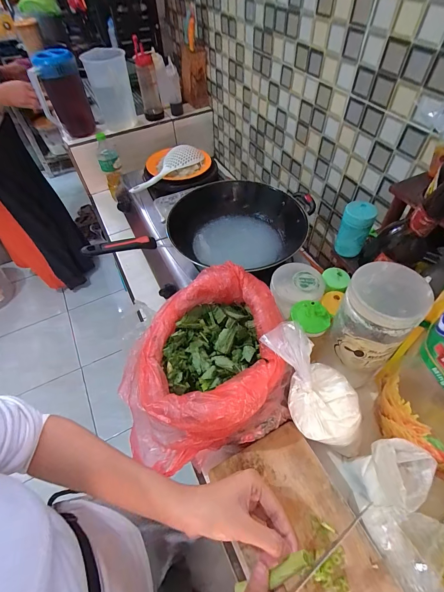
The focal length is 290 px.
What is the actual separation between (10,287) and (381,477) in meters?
2.034

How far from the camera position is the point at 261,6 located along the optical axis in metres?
0.716

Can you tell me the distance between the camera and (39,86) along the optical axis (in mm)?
954

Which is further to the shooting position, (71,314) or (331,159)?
(71,314)

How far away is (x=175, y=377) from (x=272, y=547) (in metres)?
0.242

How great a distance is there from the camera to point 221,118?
1.139 metres

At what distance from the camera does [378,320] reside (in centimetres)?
33.4

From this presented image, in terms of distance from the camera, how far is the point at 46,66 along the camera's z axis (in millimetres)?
879

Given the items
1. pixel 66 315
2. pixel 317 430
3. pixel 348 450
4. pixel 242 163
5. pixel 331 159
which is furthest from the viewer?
pixel 66 315

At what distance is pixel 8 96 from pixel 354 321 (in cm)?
136.7

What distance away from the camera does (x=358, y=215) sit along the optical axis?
46.6 cm

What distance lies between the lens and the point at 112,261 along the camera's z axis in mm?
1699

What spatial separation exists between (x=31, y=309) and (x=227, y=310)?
1619 millimetres

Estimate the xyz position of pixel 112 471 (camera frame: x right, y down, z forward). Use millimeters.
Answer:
(-118, 189, 313)

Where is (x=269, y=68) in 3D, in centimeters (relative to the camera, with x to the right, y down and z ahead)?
(12.9, -61.4, 78.4)

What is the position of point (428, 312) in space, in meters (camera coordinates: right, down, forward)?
(0.239, 0.019, 0.336)

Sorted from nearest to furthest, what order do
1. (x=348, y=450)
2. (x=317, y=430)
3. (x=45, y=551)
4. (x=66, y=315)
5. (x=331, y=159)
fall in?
1. (x=45, y=551)
2. (x=317, y=430)
3. (x=348, y=450)
4. (x=331, y=159)
5. (x=66, y=315)

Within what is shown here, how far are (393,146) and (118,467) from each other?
0.694m

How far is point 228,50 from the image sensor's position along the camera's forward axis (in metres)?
0.937

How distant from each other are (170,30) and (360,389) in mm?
1512

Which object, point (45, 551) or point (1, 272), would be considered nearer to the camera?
point (45, 551)

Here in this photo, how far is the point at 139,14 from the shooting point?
3.620 ft

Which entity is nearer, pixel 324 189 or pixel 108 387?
pixel 324 189
